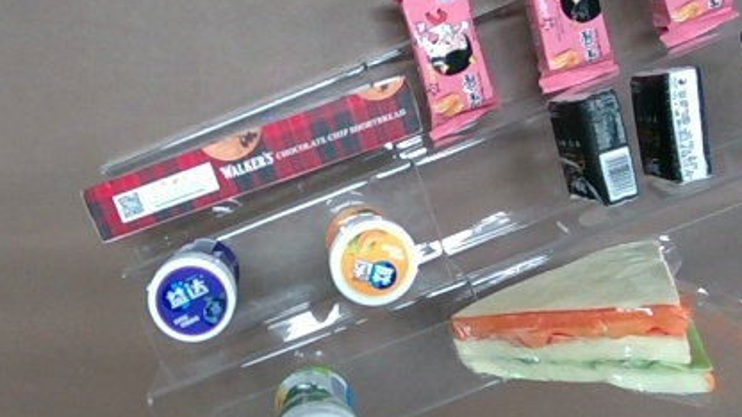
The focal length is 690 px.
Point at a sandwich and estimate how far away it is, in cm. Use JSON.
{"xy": [605, 316], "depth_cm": 37.3}
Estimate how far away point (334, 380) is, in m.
0.442
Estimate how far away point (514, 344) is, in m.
0.416
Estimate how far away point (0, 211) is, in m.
0.594
